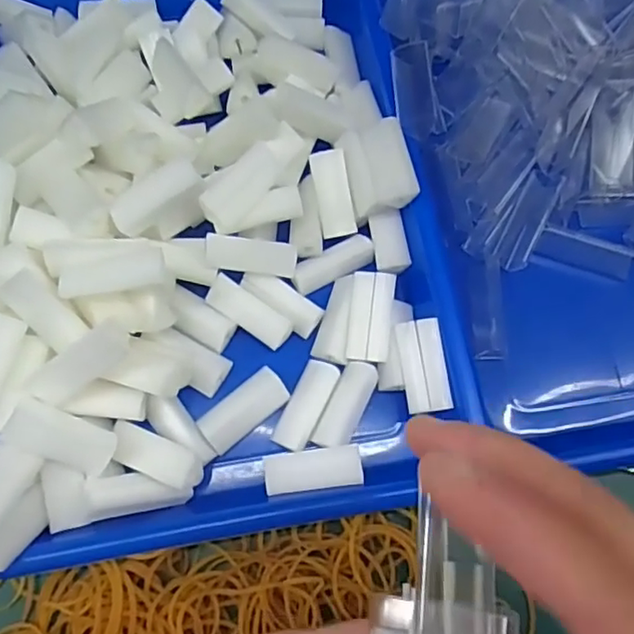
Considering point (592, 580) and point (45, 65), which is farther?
point (45, 65)

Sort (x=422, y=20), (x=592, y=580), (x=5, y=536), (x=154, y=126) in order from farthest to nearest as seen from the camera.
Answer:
(x=422, y=20), (x=154, y=126), (x=5, y=536), (x=592, y=580)

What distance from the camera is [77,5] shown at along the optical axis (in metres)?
0.362

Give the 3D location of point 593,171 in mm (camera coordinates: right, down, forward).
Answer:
(155, -82, 334)

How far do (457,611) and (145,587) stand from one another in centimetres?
15.5

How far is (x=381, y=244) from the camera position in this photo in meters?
0.319

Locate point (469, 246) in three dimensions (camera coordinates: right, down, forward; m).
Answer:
(0.084, -0.039, 0.329)

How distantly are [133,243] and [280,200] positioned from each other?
7.7 centimetres

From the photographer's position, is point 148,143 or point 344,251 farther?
point 344,251

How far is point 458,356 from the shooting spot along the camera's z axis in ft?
0.945

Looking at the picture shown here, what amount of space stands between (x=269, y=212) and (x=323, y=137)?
63mm

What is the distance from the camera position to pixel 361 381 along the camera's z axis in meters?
0.298

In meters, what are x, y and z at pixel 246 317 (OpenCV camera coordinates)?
(-0.036, 0.000, 0.308)

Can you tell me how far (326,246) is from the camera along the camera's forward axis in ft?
1.061

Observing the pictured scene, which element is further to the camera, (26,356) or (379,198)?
(379,198)

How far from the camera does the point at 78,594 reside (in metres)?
0.268

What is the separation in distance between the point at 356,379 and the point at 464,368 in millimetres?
53

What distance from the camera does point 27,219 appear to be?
0.287 meters

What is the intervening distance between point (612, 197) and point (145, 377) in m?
0.265

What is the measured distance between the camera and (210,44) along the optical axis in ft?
1.158

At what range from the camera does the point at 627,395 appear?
0.317 meters

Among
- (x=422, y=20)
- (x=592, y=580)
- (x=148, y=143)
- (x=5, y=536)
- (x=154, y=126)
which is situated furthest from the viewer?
(x=422, y=20)

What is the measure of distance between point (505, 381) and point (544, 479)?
167 millimetres
